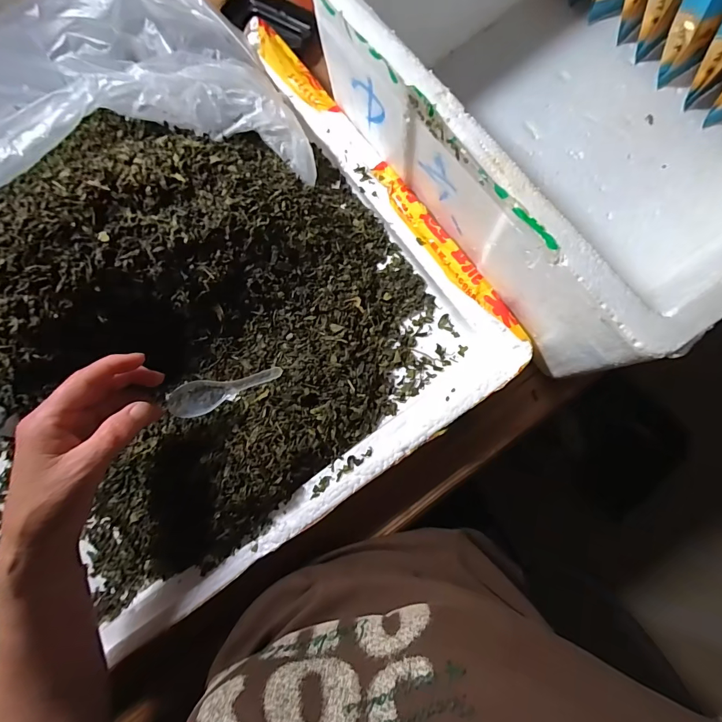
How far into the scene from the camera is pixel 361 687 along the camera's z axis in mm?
228

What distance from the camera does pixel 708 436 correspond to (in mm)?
612

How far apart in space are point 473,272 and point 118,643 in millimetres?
456

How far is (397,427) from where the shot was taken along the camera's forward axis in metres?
0.362

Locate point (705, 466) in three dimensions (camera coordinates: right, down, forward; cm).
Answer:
(53.5, 16.5, 61.6)

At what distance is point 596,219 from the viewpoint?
388 millimetres

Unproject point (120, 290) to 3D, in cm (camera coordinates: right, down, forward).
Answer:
(-19.9, -5.8, 32.7)

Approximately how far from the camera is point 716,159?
38.3 centimetres

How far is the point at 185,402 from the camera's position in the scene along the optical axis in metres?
0.395

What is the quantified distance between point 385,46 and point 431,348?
24.0cm

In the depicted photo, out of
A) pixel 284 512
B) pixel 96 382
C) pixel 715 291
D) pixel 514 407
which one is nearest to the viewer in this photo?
pixel 715 291

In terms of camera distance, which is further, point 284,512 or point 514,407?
point 514,407

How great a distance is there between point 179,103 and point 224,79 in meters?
0.047

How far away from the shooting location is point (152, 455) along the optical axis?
0.375 m

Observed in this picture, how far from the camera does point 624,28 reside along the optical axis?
390 mm

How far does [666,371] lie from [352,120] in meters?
0.628

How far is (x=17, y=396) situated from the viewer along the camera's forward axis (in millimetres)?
356

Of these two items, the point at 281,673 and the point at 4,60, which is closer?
the point at 281,673

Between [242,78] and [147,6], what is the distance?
13.7 centimetres

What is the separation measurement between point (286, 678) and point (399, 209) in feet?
1.232

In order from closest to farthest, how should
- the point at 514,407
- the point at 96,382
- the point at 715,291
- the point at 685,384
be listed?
1. the point at 715,291
2. the point at 96,382
3. the point at 514,407
4. the point at 685,384

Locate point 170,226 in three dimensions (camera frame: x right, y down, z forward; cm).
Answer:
(-16.0, -11.3, 33.3)
